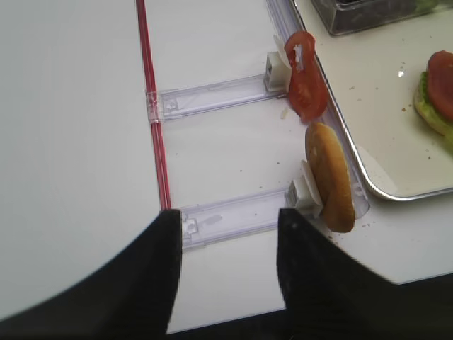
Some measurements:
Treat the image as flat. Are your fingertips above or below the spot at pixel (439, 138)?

below

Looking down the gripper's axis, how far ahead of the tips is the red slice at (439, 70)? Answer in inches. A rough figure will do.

9 inches

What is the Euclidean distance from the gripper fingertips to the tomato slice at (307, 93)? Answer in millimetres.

261 millimetres

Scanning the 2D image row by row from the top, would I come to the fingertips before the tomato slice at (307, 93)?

no

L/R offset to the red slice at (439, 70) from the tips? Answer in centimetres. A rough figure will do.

21 centimetres to the right

